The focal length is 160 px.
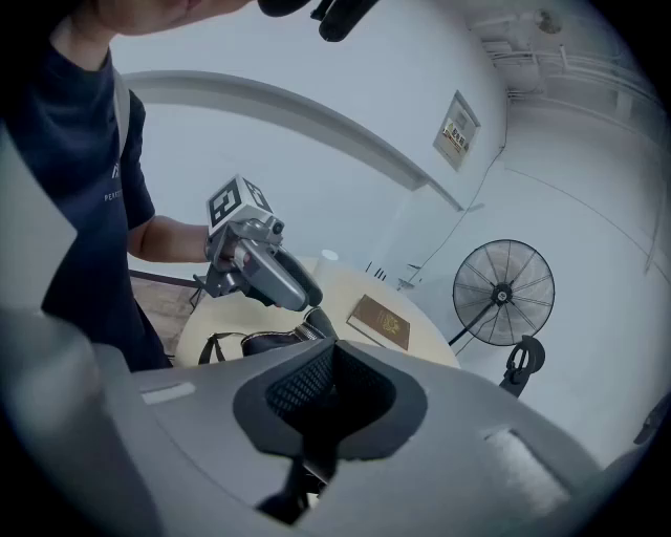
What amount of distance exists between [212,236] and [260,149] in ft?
2.95

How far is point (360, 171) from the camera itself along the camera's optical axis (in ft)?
3.30

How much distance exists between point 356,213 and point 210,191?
1.03 metres

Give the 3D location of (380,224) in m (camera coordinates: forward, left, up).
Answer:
(1.318, -0.374, 0.319)

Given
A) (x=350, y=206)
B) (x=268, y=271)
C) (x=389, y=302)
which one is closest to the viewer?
(x=268, y=271)

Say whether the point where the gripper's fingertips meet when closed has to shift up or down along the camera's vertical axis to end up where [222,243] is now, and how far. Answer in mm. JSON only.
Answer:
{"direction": "up", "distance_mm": 74}

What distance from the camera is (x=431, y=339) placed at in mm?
609

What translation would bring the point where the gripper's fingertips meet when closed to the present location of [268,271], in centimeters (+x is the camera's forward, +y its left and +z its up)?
(4.5, 6.1, 4.4)

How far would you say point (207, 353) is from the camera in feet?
0.85

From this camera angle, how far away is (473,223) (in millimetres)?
1272

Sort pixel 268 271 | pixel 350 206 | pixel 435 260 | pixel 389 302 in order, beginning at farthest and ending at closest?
pixel 435 260 > pixel 350 206 > pixel 389 302 > pixel 268 271

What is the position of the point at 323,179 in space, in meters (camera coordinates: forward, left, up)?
(0.970, 0.088, 0.541)

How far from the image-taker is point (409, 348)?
52.1 cm

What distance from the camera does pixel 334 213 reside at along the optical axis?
1133 mm

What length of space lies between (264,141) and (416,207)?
122.8 centimetres

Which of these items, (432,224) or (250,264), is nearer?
(250,264)

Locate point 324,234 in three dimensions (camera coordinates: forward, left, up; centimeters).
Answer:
(120.7, 9.5, 21.3)

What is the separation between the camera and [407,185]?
1.17 m

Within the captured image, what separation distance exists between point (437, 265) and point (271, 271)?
180.7 cm

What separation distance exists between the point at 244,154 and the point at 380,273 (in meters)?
1.39

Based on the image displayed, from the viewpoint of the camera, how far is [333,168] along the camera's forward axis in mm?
945

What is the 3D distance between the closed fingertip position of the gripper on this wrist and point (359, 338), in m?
0.44

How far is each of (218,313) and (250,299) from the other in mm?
104

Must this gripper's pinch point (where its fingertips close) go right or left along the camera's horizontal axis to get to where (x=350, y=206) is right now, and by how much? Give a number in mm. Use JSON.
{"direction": "right", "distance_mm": 111}

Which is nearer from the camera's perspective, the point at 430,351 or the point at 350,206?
the point at 430,351

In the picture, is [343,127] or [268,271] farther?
[343,127]

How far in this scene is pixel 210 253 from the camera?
0.532 feet
